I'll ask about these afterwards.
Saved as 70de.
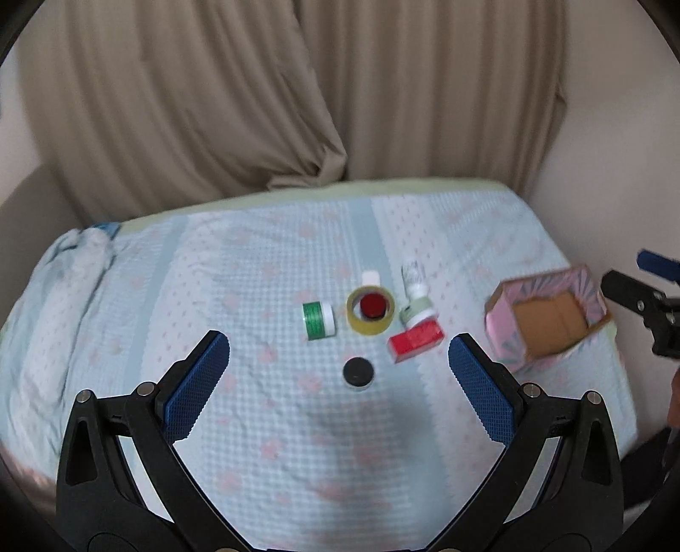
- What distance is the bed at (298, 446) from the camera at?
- around 13.7 inches
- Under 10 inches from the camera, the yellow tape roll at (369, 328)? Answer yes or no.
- no
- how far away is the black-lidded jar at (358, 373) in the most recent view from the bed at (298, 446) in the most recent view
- around 6.6 inches
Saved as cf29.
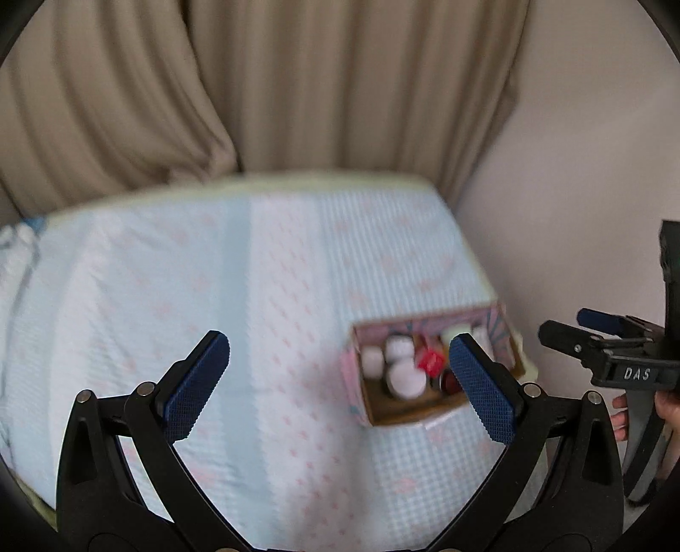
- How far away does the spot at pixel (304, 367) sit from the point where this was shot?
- around 18.0 inches
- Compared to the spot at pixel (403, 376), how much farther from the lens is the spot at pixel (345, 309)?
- around 5.1 inches
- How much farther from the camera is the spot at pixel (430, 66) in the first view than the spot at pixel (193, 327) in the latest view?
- 5.8 inches
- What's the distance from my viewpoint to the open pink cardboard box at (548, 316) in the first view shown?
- around 18.6 inches
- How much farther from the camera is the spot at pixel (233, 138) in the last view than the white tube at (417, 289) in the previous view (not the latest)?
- 6.3 inches
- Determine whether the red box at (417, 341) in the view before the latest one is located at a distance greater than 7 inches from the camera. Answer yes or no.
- yes
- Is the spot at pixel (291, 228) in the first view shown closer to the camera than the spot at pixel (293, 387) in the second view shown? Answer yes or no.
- no
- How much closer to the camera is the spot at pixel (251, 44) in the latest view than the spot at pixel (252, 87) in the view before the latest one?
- 5.9 inches
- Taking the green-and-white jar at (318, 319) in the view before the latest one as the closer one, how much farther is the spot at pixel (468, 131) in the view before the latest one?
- around 13.7 inches
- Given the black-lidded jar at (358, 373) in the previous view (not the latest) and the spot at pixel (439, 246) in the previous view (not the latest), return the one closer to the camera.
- the black-lidded jar at (358, 373) in the previous view (not the latest)
